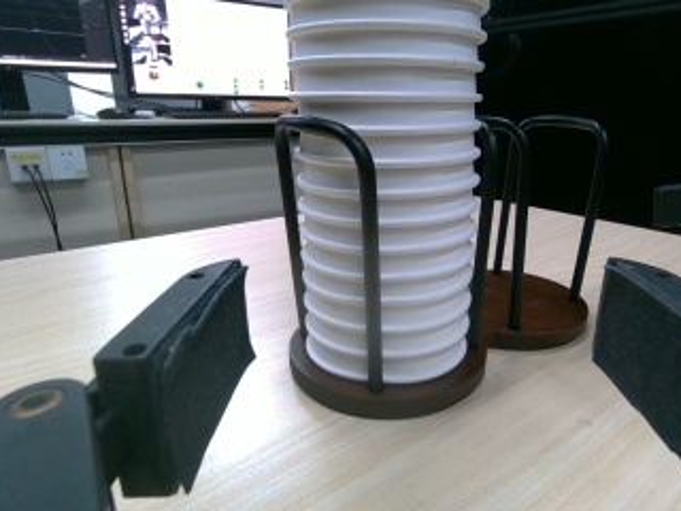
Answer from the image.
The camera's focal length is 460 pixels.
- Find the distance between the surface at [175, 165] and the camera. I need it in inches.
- 58.0 inches
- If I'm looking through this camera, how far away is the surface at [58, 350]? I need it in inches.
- 11.0 inches
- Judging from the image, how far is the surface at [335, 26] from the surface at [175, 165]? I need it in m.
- 1.411 meters
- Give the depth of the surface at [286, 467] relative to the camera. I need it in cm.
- 18.7 centimeters
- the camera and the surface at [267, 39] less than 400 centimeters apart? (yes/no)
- Yes
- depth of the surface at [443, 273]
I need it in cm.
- 20.3 centimeters
